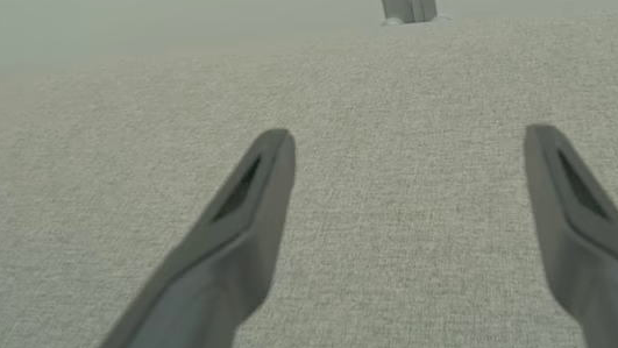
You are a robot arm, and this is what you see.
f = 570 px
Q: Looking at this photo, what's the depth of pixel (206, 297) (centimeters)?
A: Maybe 8 centimeters.
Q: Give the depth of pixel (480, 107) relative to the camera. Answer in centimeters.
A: Approximately 32 centimeters.
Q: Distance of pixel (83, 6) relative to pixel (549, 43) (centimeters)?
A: approx 79 centimeters
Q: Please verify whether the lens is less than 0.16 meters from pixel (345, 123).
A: no
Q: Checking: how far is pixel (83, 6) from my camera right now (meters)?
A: Its depth is about 0.93 meters.
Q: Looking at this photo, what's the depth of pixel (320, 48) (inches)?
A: The depth is 17 inches.
